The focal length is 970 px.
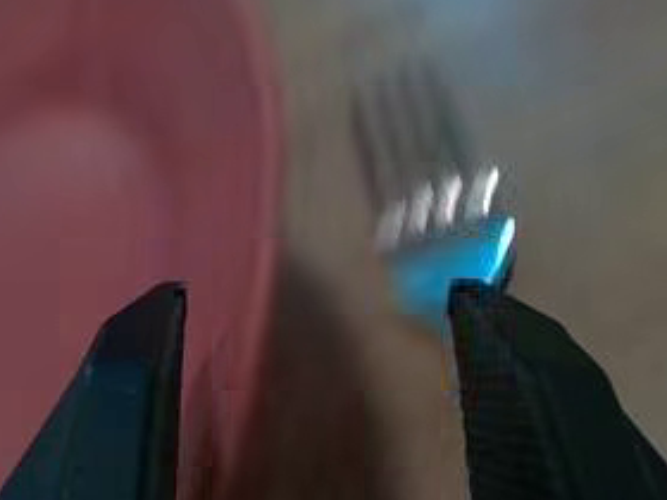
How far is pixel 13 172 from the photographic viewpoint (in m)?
0.213

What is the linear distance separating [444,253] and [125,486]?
106mm

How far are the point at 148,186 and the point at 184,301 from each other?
0.324 ft

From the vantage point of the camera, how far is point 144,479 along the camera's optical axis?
0.071 meters

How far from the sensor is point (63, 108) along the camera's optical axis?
20.1 cm

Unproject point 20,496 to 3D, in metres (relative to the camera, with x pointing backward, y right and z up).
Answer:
(-0.073, -0.024, -0.019)

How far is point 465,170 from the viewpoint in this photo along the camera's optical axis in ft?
0.586

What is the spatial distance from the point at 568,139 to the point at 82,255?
9.3 cm

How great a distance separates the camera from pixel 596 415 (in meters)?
0.082

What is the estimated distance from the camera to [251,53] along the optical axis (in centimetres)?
12.9

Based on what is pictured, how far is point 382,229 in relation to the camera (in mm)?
178

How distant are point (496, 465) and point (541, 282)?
2.83 inches

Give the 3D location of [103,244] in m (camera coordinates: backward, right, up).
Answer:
(-0.184, -0.045, 0.001)

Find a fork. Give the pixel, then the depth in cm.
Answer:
[425, 184], 18.0 cm

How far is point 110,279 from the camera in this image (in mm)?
178
